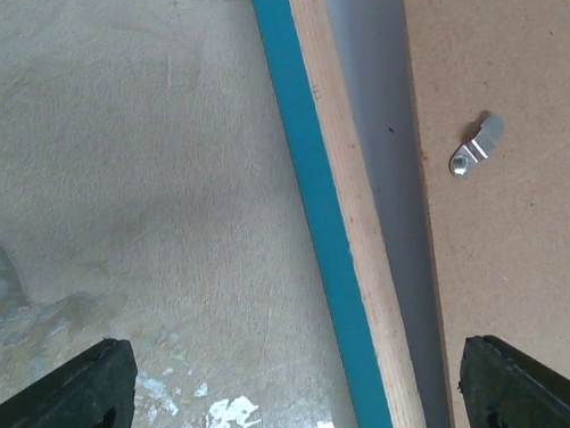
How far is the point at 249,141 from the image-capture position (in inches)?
5.74

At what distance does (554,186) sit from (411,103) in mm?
95

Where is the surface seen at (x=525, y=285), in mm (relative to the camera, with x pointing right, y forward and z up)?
(111, 203, -33)

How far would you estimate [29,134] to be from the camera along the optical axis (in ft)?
0.379

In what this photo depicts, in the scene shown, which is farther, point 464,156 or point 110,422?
point 464,156

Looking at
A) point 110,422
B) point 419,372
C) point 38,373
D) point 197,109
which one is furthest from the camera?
point 419,372

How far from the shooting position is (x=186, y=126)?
0.445 ft

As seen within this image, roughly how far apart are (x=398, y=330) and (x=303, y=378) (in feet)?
0.118

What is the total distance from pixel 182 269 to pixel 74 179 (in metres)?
0.039

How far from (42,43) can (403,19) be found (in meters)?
0.132

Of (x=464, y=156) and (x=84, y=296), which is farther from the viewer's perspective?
(x=464, y=156)

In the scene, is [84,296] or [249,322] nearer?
[84,296]

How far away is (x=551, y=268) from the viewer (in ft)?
0.698

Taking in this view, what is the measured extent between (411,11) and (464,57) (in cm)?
3.3

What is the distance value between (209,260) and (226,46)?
2.71 inches

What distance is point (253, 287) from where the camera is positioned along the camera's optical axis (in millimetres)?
144

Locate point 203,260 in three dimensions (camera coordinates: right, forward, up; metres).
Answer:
(-0.025, 0.136, -0.014)

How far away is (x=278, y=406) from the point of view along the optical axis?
0.479ft

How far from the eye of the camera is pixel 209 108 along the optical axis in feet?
0.458

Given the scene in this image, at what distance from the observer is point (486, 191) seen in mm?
193

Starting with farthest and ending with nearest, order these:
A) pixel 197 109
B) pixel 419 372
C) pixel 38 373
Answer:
pixel 419 372 → pixel 197 109 → pixel 38 373

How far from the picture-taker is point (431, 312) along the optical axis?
0.187m

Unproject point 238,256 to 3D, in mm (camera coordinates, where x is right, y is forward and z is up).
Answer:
(-15, 142, -14)
